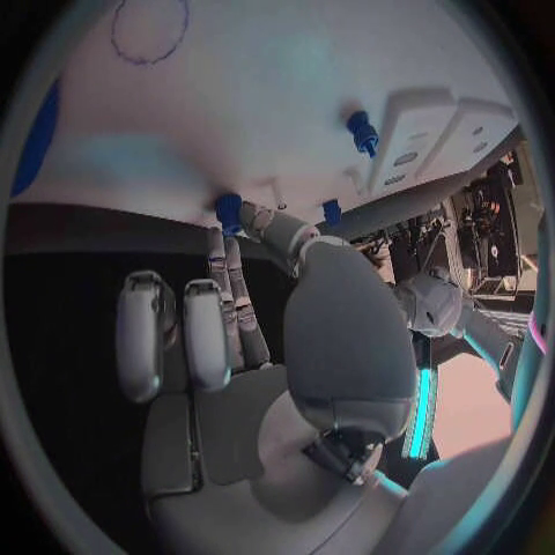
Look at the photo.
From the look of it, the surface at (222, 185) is 95mm from the camera.
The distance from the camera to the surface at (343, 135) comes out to 77mm.
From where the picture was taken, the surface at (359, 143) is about 67mm away.
